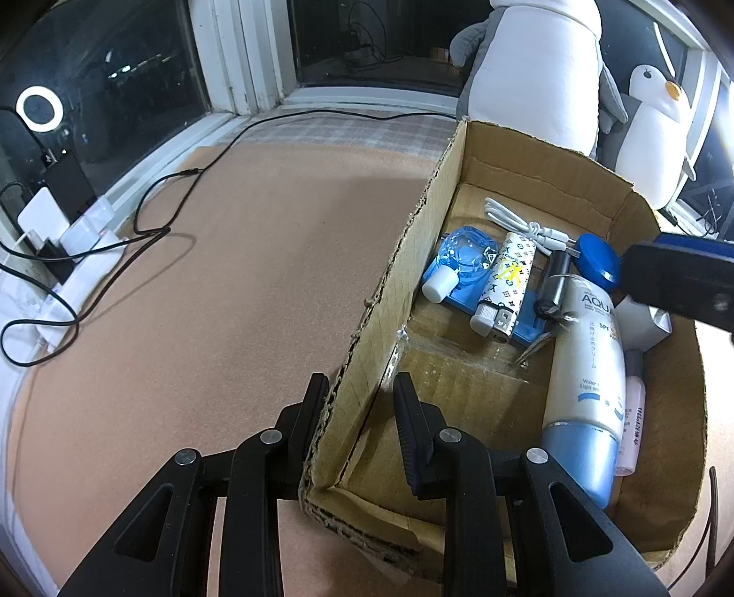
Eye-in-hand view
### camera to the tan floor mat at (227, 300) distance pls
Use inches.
6.6 inches

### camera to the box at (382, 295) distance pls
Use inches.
3.5 inches

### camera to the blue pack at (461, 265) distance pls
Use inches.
6.2 inches

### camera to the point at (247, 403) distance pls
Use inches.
5.2 inches

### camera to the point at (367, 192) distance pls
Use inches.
9.0 inches

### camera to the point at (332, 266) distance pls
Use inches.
7.1 inches

